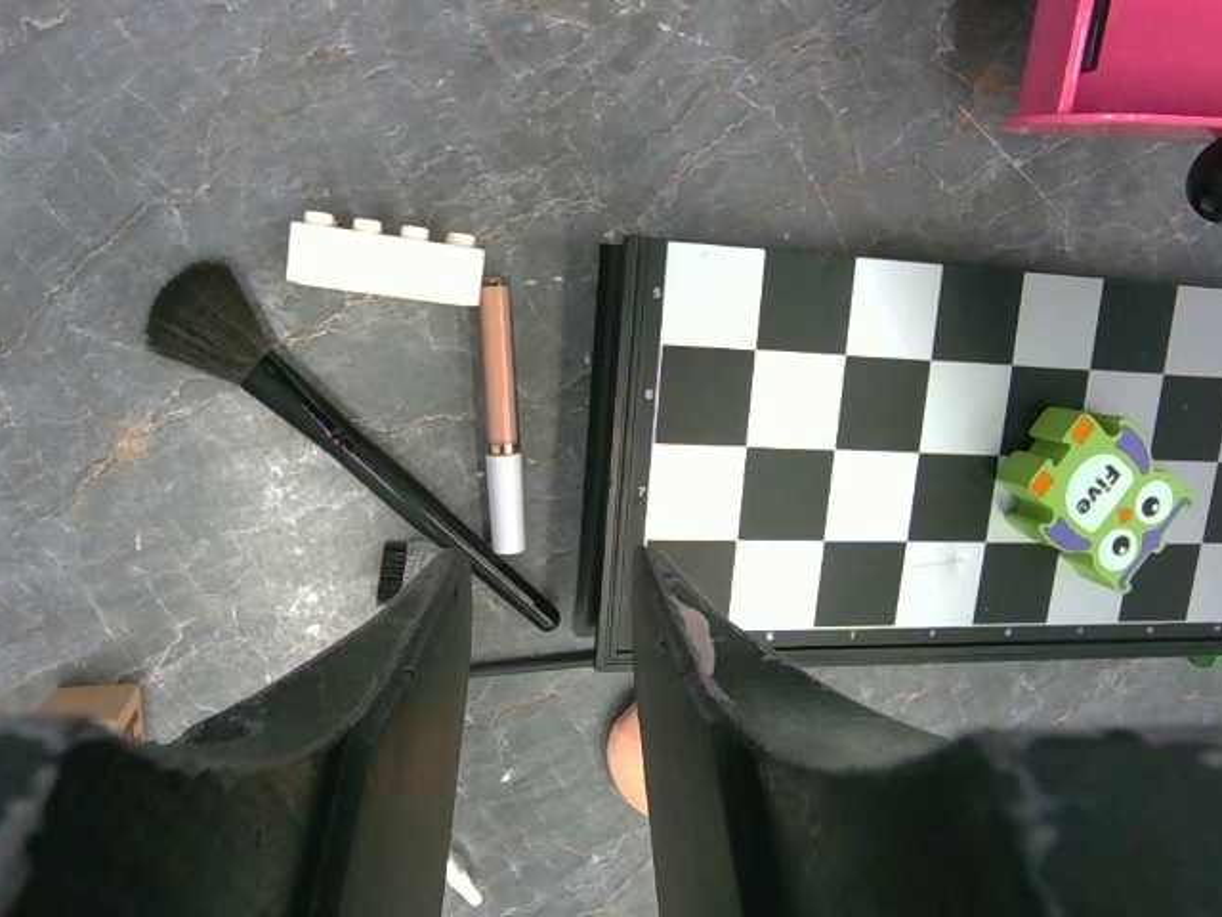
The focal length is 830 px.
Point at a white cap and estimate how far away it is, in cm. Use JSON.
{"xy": [503, 467], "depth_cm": 31.3}
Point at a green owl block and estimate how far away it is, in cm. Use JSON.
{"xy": [1100, 507], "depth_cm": 31.5}
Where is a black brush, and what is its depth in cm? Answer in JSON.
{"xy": [205, 333], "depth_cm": 28.2}
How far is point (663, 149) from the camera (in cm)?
31.6
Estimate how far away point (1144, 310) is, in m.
0.325
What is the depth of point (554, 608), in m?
0.336
